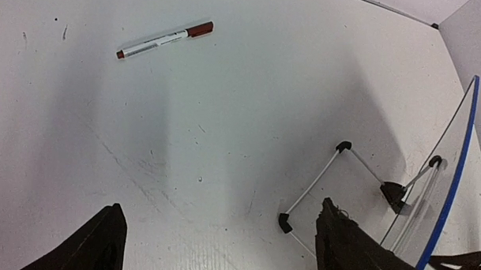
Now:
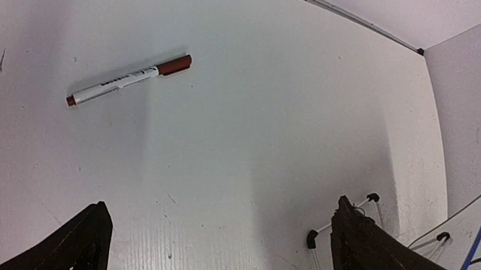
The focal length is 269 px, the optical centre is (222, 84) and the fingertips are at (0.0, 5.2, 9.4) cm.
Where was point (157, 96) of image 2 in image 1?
[186, 52]
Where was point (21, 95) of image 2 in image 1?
[81, 53]
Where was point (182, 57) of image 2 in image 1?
[206, 23]
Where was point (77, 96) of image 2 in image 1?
[125, 50]
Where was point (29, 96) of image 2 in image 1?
[87, 54]
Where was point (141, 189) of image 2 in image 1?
[175, 120]
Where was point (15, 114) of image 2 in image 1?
[76, 66]
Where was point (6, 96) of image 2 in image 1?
[69, 55]
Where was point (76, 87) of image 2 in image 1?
[124, 45]
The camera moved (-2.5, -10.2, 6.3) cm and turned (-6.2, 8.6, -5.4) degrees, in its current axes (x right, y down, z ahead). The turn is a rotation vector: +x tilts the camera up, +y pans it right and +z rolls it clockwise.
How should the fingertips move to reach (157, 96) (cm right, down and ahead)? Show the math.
Same point in image 1: (186, 52)
Lens distortion: small
Corrected for the turn = (186, 52) rotated by (6.2, -8.6, 5.4) degrees = (147, 15)
Shift in y = 15 - 96 = -81 px
Pixels from centre = 15 - 84 = -69 px
Depth = (focal length * move down - pixels from centre * move ahead) / shift = (269 * (-10.2) - (-69) * 6.3) / (-81) = (-2743.8 - (-434.7)) / (-81) = -2309.1 / (-81) = 28.5 cm
Right of the camera = (x - centre x) * depth / focal length = (157 - 222) * 28.5 / 269 = -6.9 cm
Down from the camera = (y - centre y) * depth / focal length = (96 - 84) * 28.5 / 269 = 1.3 cm
Offset = (right, down, depth) - fingertips = (-6.9, 1.3, 28.5) - (0.0, 5.2, 9.4) = (-6.9, -3.9, 19.1) cm
Would closing now pinch that exact spot? no
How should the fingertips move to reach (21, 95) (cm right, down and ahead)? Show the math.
Same point in image 1: (81, 53)
Lens distortion: too large to triangulate
Estimated depth: about 21.5 cm
Right of the camera: about -19.8 cm
Down from the camera: about 1.1 cm
Offset = (right, down, depth) - fingertips = (-19.8, 1.1, 21.5) - (0.0, 5.2, 9.4) = (-19.8, -4.1, 12.1) cm
Would closing now pinch that exact spot? no
